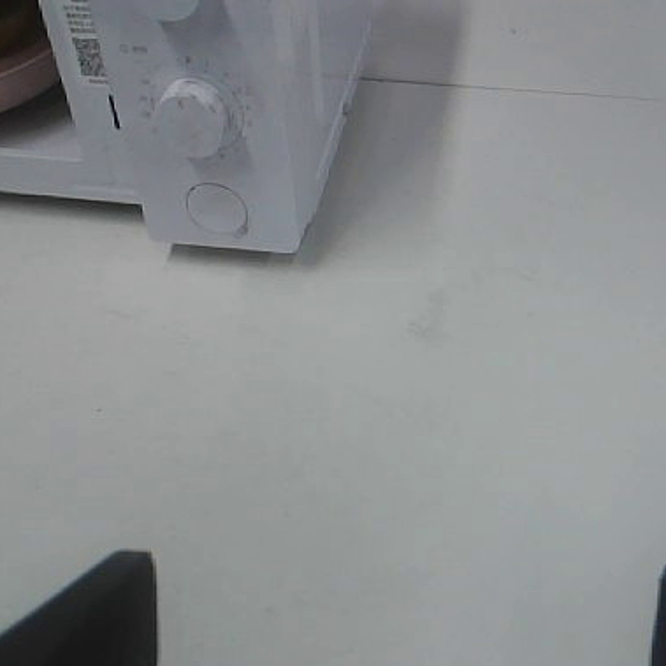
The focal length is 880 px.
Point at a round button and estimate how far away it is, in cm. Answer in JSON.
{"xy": [217, 209], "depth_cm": 51.3}
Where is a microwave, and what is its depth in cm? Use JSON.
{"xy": [197, 113], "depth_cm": 45.0}
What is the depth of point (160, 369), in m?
0.48
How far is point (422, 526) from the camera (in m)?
0.41
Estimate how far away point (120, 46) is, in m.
0.44
